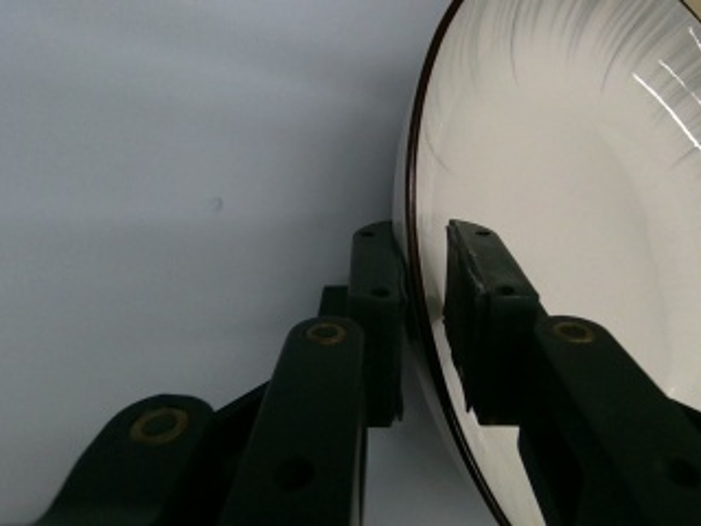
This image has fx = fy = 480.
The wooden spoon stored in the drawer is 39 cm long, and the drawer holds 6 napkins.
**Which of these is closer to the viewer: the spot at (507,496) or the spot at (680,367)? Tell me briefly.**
The closer one is the spot at (507,496).

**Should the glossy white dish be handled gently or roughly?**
Gently

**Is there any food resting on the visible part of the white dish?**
No, none is visible.

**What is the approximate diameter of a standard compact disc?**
About 12 centimetres

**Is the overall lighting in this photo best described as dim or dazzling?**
Dim

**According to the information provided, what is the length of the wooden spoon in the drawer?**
39 cm

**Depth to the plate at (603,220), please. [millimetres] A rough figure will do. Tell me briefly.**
155 mm or so.

